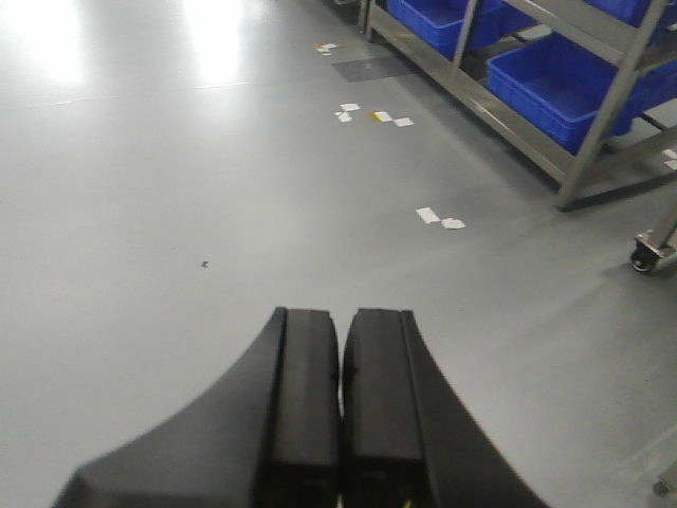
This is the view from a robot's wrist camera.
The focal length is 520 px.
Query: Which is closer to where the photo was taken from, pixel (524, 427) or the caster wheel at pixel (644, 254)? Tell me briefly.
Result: I'd say pixel (524, 427).
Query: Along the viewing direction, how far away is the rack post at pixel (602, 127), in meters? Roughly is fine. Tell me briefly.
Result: It's roughly 1.5 meters from the lens.
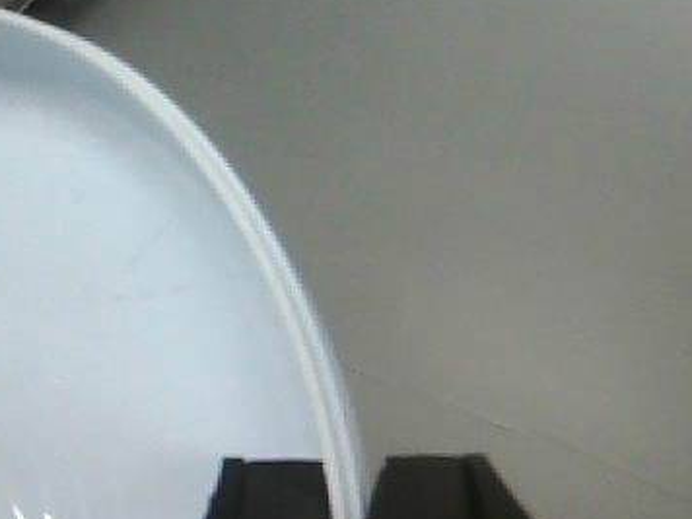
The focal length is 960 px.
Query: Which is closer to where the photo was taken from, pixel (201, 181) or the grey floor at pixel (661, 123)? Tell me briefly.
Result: I'd say pixel (201, 181).
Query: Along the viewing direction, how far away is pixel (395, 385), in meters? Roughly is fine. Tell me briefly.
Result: It's roughly 1.3 meters from the lens.
